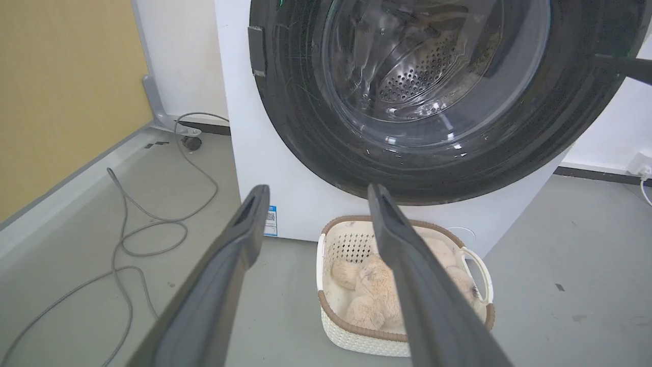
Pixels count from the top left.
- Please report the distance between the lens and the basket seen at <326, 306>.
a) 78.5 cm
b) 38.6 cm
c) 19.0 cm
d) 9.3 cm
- b) 38.6 cm
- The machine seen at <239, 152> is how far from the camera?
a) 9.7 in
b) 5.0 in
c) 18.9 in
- c) 18.9 in
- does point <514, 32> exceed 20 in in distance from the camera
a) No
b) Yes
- a) No
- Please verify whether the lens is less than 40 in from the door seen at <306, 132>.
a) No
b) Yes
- b) Yes
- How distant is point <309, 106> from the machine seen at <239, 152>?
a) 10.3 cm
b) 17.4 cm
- b) 17.4 cm
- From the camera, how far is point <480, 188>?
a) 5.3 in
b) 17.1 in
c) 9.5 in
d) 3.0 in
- b) 17.1 in
